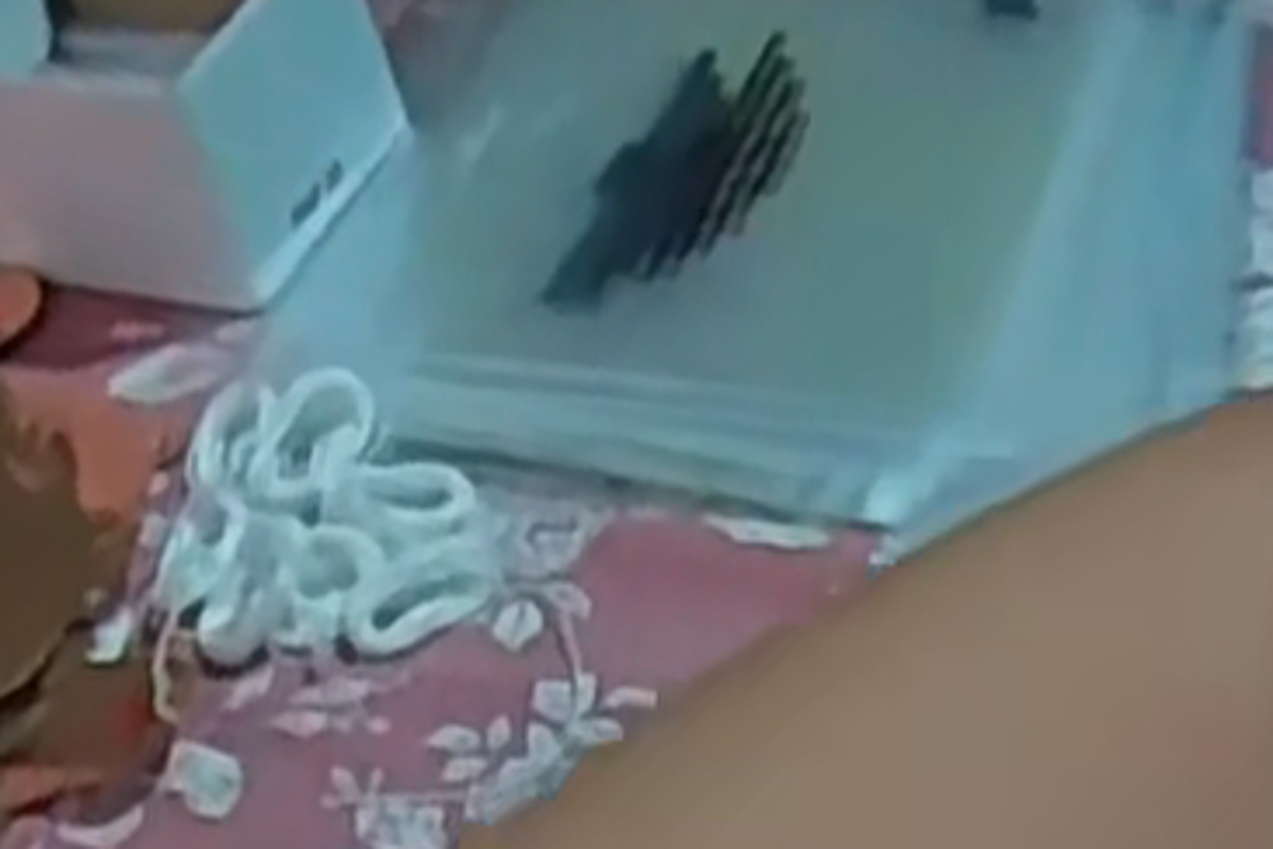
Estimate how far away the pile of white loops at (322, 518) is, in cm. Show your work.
Edges: (151, 576), (498, 574)
True size ≈ 8.7 cm
Apparent size = √((498 - 151)² + (576 - 574)²) = 347 px
Focal length ≈ 2400 px
Depth = focal length · true size / apparent size = 2400 · 8.7 / 347 = 60.2 cm
